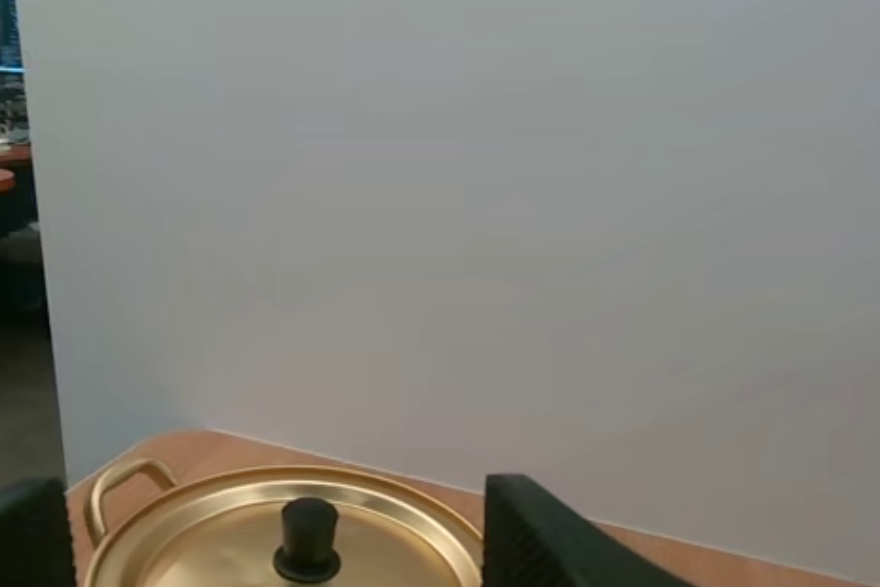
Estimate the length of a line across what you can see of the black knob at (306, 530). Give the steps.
True span ≈ 3.1 cm
Edge pixels: (306, 498), (306, 582)
Span in the image = 582 - 498 = 84 px
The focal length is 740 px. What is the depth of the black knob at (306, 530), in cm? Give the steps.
Distance = focal length · true span / span in the image = 740 · 3.1 / 84 = 27.3 cm
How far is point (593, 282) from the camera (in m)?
0.445
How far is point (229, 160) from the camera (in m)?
0.508
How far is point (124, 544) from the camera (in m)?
0.303
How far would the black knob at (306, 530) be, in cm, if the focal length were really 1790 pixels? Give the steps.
Distance = focal length · true span / span in the image = 1790 · 3.1 / 84 = 66.1 cm
